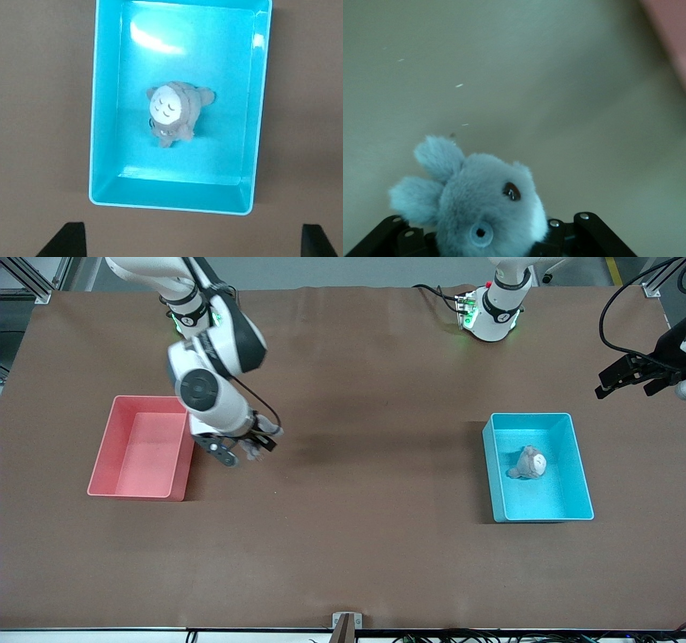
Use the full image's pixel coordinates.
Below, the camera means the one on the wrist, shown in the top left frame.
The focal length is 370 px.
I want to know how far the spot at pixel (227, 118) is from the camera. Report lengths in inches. about 24.4 inches
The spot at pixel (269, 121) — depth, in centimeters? about 61.4 centimeters
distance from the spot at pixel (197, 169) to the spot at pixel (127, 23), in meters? about 0.274 meters
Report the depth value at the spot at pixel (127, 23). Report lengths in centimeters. about 60.8 centimeters
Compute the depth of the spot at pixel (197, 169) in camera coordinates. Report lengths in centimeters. about 64.3 centimeters
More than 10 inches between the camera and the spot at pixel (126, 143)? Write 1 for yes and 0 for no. 1
